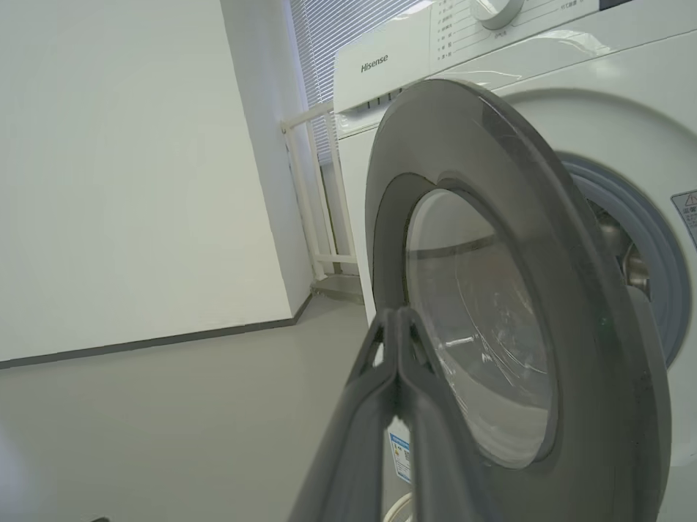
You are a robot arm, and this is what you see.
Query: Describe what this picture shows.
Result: A gripper reaches toward the open round door of a white Hisense washing machine in a room with pale walls and a grey floor.
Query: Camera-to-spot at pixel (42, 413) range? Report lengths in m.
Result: 1.28 m
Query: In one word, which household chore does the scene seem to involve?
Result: Laundry
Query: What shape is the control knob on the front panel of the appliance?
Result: Round
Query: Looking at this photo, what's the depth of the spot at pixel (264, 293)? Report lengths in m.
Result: 1.61 m
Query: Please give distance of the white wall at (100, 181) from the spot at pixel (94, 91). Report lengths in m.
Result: 0.35 m
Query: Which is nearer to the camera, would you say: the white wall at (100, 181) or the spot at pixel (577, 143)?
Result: the spot at pixel (577, 143)
